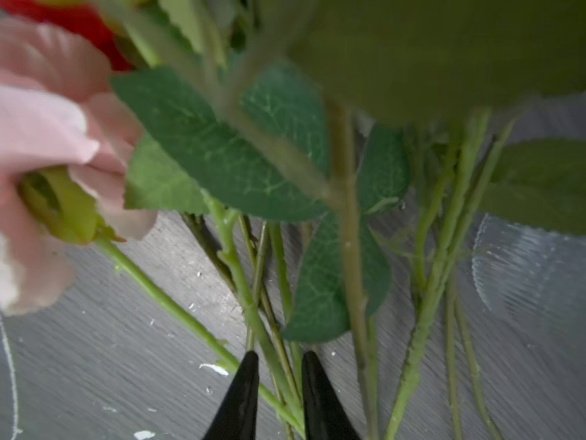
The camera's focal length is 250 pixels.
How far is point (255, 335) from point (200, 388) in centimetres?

4.6

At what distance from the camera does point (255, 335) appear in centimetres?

12.9

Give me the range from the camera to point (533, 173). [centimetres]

7.3

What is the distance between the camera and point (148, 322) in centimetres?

12.4

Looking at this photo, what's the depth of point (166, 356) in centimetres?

12.9

